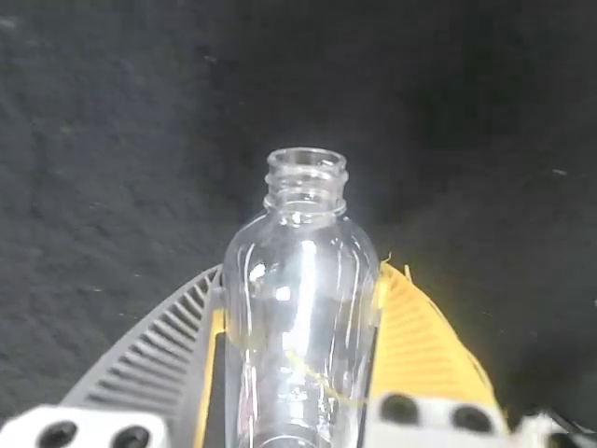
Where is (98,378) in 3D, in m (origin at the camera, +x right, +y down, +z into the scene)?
(-0.038, 0.032, 0.086)

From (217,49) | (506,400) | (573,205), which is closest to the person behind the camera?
(217,49)

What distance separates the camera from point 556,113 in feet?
0.433

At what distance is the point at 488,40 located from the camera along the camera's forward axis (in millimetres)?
121

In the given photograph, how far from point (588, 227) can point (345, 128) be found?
0.326 feet

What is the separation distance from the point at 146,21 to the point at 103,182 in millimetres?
50

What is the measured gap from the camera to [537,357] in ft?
0.611

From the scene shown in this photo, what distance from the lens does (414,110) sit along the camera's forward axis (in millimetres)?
129

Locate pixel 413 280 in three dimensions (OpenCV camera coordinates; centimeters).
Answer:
(4.8, 2.3, 16.1)

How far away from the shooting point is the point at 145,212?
139mm

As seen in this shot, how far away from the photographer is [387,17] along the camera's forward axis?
4.52 inches

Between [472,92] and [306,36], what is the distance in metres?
0.053

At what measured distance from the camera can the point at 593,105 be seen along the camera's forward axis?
13.1 cm

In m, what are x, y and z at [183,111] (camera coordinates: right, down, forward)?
(-0.030, -0.031, 0.124)

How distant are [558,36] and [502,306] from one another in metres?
0.100

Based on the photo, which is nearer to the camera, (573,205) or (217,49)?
(217,49)

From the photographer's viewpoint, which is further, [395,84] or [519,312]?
[519,312]

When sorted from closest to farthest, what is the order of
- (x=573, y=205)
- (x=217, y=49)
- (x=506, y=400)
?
(x=217, y=49) < (x=573, y=205) < (x=506, y=400)

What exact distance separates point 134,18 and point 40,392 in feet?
0.511

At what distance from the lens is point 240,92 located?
4.80 inches

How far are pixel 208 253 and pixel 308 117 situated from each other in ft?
0.192

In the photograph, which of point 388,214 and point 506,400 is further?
point 506,400

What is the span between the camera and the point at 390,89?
124 millimetres
